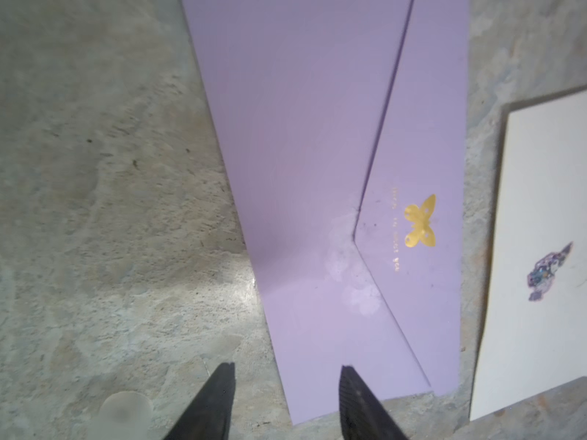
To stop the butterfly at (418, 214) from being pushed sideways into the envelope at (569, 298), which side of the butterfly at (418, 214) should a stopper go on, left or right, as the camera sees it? Right
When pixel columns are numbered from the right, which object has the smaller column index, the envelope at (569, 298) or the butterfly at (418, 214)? The envelope
